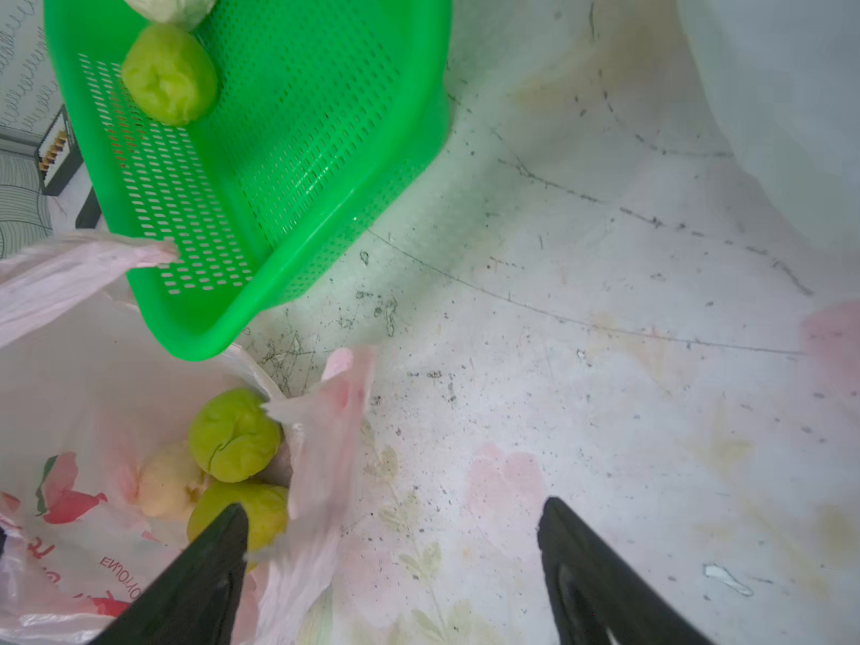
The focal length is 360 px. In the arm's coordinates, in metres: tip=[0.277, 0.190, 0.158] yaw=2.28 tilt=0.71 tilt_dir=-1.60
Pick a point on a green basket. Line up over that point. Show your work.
Green basket: at (263, 184)
Where the gripper would land: (520, 404)
Offset right in the picture ≈ -0.215 m
Offset up in the picture ≈ 0.155 m
Picture right, in the arm's axes = (cos(yaw), sin(yaw)) = (cos(2.28), sin(2.28)) = (-0.651, 0.759)
Picture up, in the arm's axes = (-sin(yaw), cos(yaw)) = (-0.759, -0.651)
Move = offset right × picture right + offset up × picture up = -0.215 × (-0.651, 0.759) + 0.155 × (-0.759, -0.651) = (0.022, -0.264) m
Goal = tip + move = (0.277, 0.190) + (0.022, -0.264) = (0.299, -0.074) m
Length of the move = √(0.022² + (-0.264)²) = 0.265 m
Lined up before the move (within 0.02 m)? 0.265 ≥ 0.02, so no
